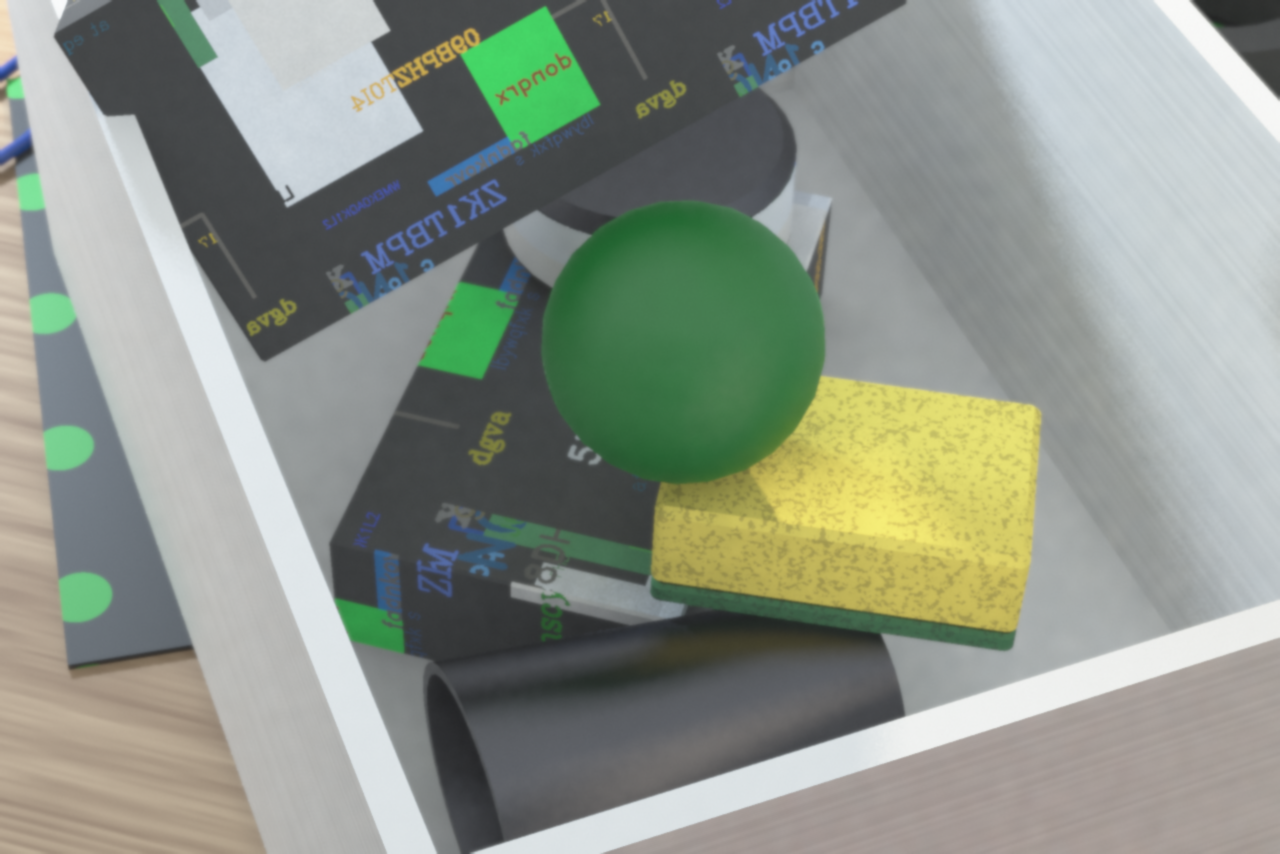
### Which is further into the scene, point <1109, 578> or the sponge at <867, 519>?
point <1109, 578>

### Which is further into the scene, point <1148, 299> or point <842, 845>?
point <1148, 299>

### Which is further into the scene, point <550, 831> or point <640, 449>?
point <640, 449>

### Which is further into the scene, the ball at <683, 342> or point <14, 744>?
point <14, 744>

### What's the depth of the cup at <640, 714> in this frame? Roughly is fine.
594 mm

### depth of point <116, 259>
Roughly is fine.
620 mm

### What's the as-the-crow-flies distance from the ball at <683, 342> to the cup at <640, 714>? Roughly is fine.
92 mm

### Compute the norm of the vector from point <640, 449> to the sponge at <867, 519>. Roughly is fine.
62 mm

